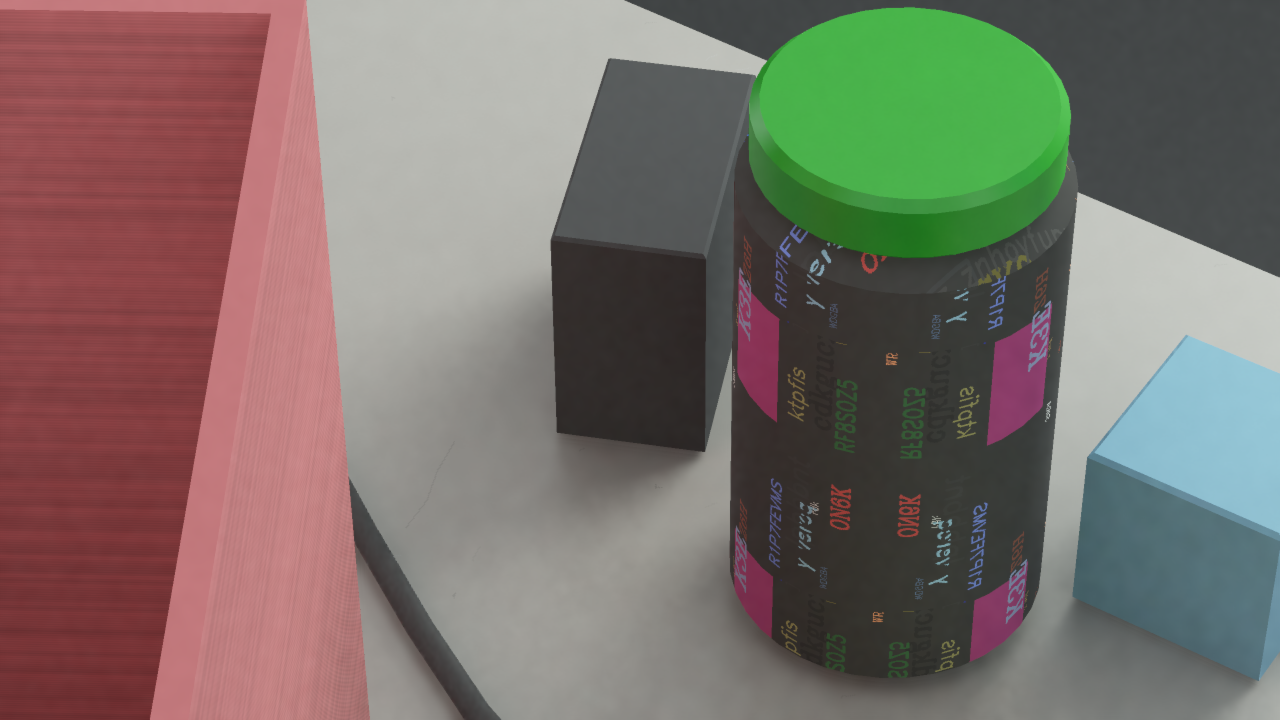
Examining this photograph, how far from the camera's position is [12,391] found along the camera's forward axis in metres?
0.666

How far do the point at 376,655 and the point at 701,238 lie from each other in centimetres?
11.5

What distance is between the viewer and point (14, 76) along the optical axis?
61.6cm

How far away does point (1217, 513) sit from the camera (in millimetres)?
764

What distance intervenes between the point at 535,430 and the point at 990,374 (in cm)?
15.2

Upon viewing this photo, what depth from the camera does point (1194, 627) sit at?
790 mm

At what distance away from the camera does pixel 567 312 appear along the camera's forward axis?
0.819 m

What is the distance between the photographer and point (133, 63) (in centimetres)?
61.3

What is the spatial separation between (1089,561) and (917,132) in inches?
5.11

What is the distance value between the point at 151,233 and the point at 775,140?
0.133m

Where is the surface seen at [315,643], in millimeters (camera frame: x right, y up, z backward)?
(-56, -49, -638)

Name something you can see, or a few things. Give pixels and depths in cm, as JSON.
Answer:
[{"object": "jar", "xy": [897, 338], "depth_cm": 71.5}]

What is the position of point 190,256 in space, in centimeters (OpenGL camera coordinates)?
(-7.8, 1.8, -64.2)

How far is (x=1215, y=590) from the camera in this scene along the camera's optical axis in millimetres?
779

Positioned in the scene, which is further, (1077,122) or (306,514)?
(1077,122)

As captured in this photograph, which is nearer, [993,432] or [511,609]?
[993,432]

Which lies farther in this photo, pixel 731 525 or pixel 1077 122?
pixel 1077 122

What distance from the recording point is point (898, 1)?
195.5cm
